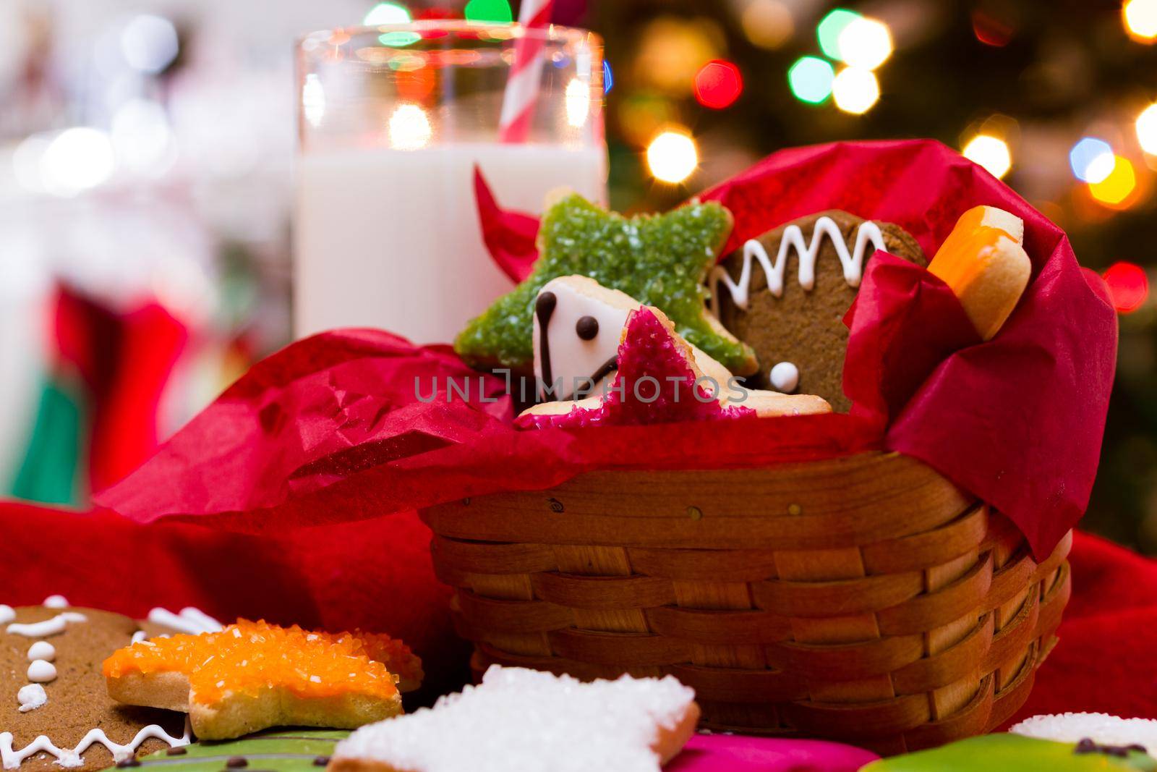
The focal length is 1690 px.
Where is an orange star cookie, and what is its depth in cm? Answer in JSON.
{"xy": [265, 677], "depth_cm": 35.4}
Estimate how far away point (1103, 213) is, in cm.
70.4
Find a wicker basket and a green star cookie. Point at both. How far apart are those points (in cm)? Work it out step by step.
Wicker basket: at (765, 592), depth ≈ 34.8 cm
Green star cookie: at (616, 265), depth ≈ 43.4 cm
Offset across the image ≈ 7.9 cm
Depth offset = 43.4 - 34.8 = 8.6 cm
Distance = sqrt(offset across the image^2 + depth offset^2) = sqrt(7.9^2 + 8.6^2) = 11.7 cm
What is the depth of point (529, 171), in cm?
53.6
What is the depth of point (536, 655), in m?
0.380
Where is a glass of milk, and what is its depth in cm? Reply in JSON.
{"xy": [427, 162], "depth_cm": 53.1}
